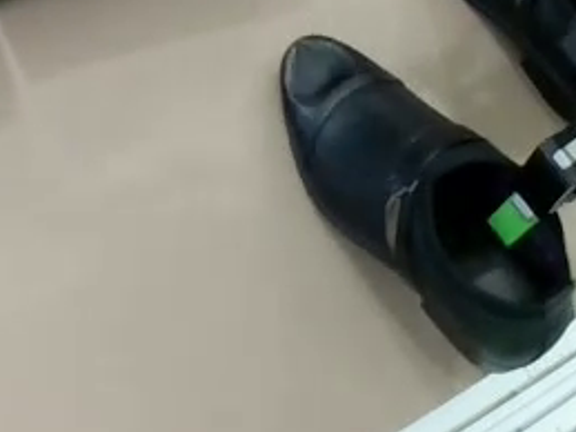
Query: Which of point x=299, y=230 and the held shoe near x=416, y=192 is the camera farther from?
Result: point x=299, y=230
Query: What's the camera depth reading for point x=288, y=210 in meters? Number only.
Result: 0.55
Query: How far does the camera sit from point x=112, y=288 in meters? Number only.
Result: 0.50
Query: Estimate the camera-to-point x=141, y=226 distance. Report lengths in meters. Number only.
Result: 0.52
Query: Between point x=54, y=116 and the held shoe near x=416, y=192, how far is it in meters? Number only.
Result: 0.25
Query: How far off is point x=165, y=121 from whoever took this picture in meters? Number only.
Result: 0.55
